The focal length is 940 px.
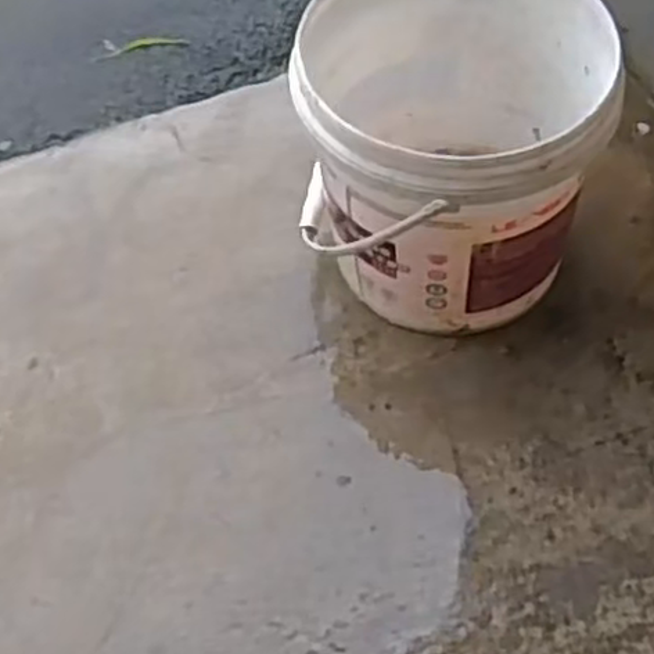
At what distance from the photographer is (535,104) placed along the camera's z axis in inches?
35.79

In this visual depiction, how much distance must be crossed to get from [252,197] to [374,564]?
1.328ft

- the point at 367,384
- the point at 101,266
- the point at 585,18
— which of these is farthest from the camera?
the point at 101,266

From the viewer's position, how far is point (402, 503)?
0.82 metres

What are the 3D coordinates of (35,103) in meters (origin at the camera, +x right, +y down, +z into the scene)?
(-0.352, -0.272, 1.141)

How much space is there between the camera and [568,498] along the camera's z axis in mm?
815

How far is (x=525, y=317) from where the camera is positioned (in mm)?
913

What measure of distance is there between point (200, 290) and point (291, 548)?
0.27m

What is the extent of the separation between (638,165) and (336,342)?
0.39 m

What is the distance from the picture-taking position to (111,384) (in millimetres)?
906

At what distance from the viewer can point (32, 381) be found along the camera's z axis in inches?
36.18

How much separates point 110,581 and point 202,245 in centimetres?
33.3

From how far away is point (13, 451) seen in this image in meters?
0.88

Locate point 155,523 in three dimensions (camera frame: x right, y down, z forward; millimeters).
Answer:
(-139, 157, 828)

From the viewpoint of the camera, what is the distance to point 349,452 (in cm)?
85.0

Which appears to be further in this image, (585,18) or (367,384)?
(367,384)

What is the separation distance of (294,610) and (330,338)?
0.806 feet

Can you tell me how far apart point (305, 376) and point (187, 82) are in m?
0.45

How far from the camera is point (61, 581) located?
0.81 meters

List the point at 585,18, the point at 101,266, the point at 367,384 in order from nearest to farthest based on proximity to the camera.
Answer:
the point at 585,18, the point at 367,384, the point at 101,266

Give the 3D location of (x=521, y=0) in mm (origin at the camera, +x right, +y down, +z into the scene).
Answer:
(179, -300, 824)

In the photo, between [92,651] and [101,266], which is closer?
[92,651]

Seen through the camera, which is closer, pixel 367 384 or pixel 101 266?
pixel 367 384
